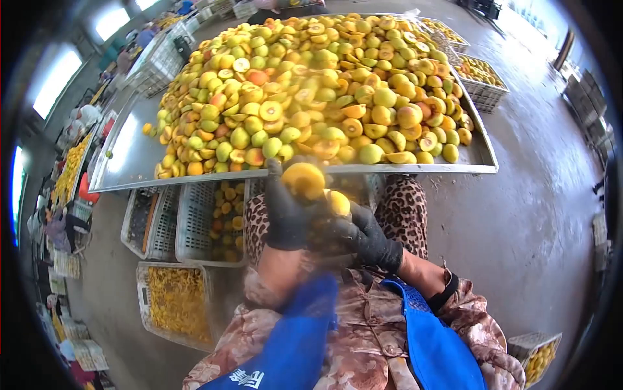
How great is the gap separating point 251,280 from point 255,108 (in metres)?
0.464

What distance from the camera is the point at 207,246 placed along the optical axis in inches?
34.12

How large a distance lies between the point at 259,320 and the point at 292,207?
0.615ft

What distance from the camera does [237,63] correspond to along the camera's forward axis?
57.3 centimetres

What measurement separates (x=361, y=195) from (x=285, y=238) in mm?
659

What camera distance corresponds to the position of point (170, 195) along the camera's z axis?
0.843 meters

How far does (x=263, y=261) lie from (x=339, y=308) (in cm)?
14.2

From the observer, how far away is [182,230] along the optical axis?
698 millimetres

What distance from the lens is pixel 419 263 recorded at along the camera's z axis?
29.5 centimetres

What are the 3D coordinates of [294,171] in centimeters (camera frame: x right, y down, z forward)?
(-3.7, -4.1, 31.9)

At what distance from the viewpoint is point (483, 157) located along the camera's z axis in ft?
1.649

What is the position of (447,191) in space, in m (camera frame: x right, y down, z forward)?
(0.682, -0.026, 0.885)

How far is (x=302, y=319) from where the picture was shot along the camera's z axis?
187 mm

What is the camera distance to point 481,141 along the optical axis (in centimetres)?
51.4

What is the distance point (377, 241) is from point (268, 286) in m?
0.190

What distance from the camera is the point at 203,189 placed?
2.950 feet

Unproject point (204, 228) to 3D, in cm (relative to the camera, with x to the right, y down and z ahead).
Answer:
(-56.1, 16.0, 87.2)

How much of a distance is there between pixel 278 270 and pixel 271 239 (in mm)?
52
